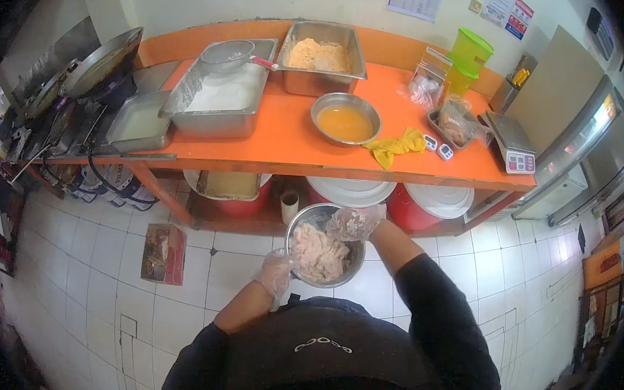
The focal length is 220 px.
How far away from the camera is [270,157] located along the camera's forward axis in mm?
674

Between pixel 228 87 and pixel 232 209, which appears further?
pixel 232 209

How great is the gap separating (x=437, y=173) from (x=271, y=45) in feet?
2.661

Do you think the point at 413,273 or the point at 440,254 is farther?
the point at 440,254

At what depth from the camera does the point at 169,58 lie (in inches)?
33.40

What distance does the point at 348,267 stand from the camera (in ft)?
1.789

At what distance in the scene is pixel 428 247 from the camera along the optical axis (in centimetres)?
143.5

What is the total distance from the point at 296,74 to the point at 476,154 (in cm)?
79.0

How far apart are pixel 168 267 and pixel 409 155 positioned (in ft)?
4.437

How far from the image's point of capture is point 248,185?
37.49 inches

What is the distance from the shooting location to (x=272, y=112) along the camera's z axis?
73.0 centimetres

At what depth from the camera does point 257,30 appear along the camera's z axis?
0.866 meters

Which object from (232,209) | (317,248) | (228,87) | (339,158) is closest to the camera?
(317,248)

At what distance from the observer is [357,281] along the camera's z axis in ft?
4.309

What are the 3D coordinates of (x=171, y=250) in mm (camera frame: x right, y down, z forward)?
(-830, 339, 1114)

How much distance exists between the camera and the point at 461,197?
3.400 ft

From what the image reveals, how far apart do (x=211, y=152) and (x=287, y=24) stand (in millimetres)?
774

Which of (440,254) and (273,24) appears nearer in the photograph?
(273,24)

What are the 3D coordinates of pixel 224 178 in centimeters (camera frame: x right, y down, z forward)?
(-40.0, -7.3, 97.3)

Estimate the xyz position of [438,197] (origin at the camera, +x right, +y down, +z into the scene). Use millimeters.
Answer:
(659, 19, 1031)

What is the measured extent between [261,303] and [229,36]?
1.169 metres

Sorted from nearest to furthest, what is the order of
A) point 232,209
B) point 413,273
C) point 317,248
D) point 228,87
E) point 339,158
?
point 413,273 → point 317,248 → point 339,158 → point 228,87 → point 232,209

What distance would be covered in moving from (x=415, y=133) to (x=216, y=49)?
88.7 cm
